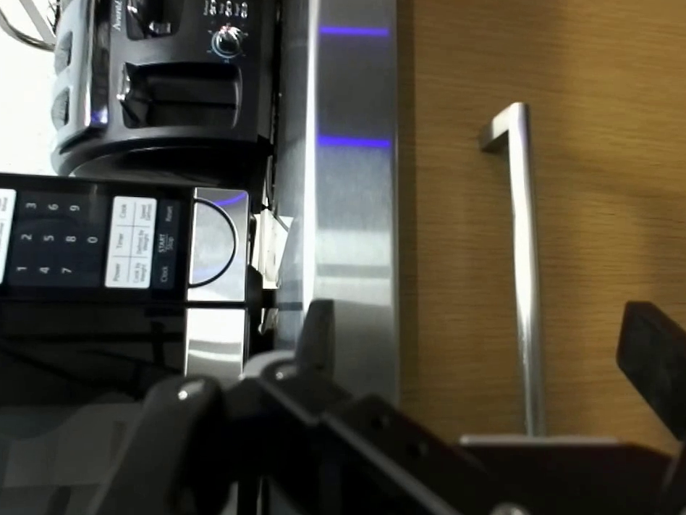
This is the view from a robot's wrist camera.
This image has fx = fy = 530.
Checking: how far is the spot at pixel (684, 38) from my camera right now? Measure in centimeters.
29.7 cm.
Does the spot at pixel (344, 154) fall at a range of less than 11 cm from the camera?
No.
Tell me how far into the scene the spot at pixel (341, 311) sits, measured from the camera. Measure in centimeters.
20.2 cm.
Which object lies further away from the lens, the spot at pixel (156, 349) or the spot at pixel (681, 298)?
The spot at pixel (156, 349).
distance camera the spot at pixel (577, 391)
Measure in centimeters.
22.9 cm.
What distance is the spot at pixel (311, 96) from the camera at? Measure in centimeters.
21.6 cm.
